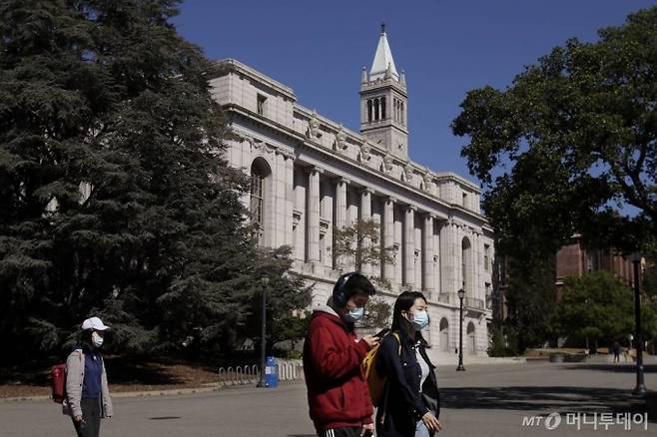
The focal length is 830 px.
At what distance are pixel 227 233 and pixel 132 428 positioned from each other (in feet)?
69.9

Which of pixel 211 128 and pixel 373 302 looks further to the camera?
pixel 373 302

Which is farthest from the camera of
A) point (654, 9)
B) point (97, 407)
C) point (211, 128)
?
point (211, 128)

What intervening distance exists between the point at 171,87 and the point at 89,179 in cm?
539

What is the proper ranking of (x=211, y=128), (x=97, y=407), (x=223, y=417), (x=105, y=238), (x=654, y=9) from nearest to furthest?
(x=97, y=407) < (x=223, y=417) < (x=654, y=9) < (x=105, y=238) < (x=211, y=128)

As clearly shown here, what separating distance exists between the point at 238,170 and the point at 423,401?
1365 inches

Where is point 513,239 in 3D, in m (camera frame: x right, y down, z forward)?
(5.45, 0.63, 24.50)

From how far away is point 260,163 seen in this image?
6031cm

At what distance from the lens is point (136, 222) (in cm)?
2997

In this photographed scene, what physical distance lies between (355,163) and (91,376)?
213ft

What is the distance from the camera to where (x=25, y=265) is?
1116 inches

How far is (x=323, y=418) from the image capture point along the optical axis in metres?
5.99

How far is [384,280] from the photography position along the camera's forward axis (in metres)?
60.1

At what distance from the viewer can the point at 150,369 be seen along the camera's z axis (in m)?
35.8

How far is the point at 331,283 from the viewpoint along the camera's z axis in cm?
6750

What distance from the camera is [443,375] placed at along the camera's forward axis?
4275 cm

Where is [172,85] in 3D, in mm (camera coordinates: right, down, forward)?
(-6263, -5342, 33344)

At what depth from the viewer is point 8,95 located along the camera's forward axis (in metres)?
29.1

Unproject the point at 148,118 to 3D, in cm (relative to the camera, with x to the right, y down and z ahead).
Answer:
(-665, -370, 3069)

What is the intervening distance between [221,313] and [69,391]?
79.3ft

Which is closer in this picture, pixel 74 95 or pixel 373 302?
pixel 74 95

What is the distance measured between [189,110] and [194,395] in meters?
11.2

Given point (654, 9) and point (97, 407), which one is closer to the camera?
point (97, 407)
